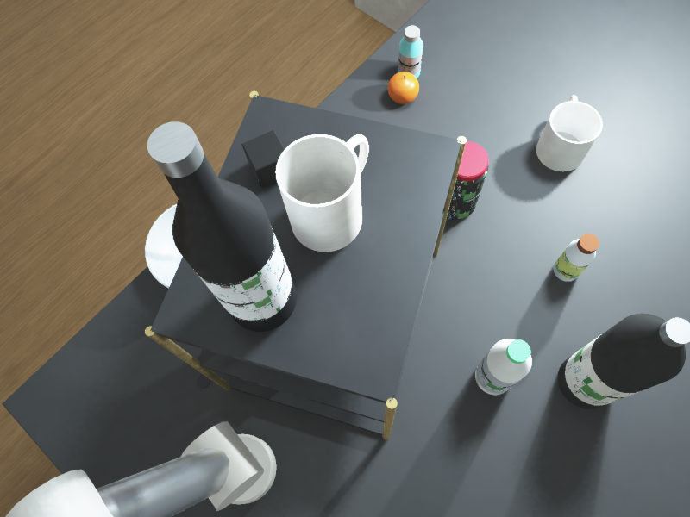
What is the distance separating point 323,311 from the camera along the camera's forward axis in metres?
0.62

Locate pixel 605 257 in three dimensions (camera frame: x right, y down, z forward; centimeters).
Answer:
(45.8, -0.2, 100.3)

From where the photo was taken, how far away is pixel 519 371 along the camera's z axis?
79.3 cm

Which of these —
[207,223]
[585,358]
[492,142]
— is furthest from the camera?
[492,142]

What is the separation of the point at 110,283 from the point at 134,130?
614mm

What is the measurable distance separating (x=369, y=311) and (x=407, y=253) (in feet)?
0.26

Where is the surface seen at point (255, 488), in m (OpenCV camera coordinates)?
(-0.134, 0.345, 0.853)

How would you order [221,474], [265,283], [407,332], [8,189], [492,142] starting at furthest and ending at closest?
[8,189]
[492,142]
[221,474]
[407,332]
[265,283]

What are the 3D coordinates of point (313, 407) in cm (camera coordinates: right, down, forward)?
(-5.1, 23.9, 91.5)

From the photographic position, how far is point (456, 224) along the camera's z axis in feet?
3.42

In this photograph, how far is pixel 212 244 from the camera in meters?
0.42

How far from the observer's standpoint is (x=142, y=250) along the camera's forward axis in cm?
194.9

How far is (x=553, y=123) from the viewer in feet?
3.51

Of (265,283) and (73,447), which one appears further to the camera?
(73,447)

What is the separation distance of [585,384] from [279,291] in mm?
517

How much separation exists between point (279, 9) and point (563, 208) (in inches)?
68.02

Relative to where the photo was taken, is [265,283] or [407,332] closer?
[265,283]

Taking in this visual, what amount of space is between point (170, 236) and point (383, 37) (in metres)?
1.55

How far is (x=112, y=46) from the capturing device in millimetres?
2308

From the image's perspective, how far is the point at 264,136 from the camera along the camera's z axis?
2.157 ft

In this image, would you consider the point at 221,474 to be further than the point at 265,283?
Yes

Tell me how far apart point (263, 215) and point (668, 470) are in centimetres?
78.1

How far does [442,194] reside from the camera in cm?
66.4
